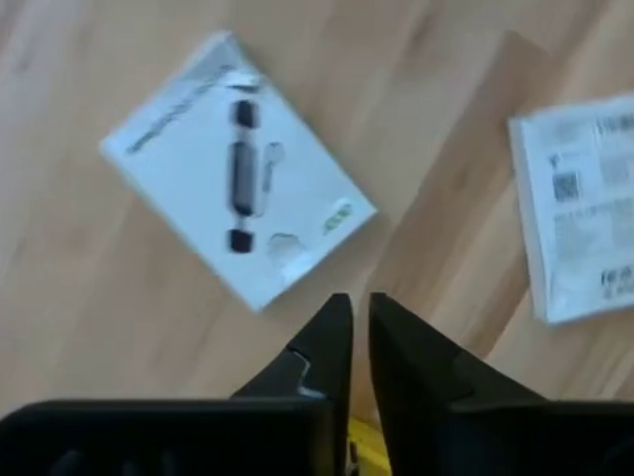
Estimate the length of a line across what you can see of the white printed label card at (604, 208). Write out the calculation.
Real span ≈ 11.8 cm
Edge pixels: (589, 101), (618, 308)
Span in pixels = √((618 − 589)² + (308 − 101)²) = 209 px
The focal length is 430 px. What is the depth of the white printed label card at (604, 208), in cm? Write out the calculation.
Distance from the camera = focal length × real span ÷ span in pixels = 430 × 11.8 ÷ 209 = 24.3 cm
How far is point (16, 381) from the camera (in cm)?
24.1
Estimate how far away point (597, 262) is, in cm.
23.9
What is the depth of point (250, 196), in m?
0.219
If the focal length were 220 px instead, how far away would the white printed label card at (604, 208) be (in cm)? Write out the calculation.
Distance from the camera = focal length × real span ÷ span in pixels = 220 × 11.8 ÷ 209 = 12.4 cm
